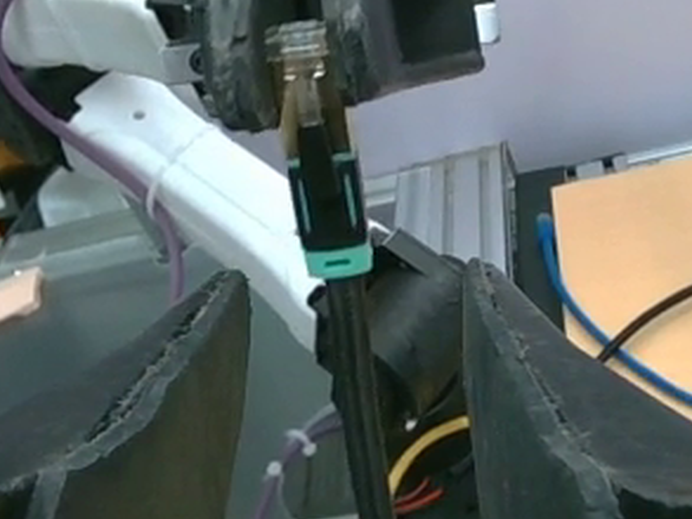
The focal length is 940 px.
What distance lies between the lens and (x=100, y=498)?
0.241 feet

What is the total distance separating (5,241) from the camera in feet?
3.082

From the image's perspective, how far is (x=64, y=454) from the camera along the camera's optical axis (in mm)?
78

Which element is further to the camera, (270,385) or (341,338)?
(270,385)

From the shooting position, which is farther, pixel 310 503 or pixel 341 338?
pixel 310 503

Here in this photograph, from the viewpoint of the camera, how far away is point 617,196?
0.673 meters

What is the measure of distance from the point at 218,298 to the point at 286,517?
483 millimetres

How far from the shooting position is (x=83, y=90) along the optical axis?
1.724 feet

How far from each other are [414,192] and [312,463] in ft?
0.850

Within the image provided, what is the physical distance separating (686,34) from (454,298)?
34.3 centimetres

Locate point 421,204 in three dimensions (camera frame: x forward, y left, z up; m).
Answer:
(0.759, -0.062, 0.046)

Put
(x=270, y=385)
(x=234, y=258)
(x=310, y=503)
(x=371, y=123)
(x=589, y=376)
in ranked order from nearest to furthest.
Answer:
1. (x=589, y=376)
2. (x=234, y=258)
3. (x=310, y=503)
4. (x=270, y=385)
5. (x=371, y=123)

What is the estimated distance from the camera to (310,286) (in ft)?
1.564

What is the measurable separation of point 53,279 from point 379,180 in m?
0.312

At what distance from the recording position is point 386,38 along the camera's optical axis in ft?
0.457

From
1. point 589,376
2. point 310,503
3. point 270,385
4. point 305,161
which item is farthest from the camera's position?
point 270,385

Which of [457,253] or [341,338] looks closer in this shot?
[341,338]

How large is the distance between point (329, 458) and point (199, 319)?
502 millimetres

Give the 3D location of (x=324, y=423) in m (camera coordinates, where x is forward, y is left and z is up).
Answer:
(0.626, 0.013, -0.106)

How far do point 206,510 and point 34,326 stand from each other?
2.474 ft

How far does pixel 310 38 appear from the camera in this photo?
14.4 cm

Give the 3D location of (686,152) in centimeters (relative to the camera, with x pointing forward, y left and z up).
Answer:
(71.1, -26.5, 8.3)

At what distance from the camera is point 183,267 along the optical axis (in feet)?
2.453
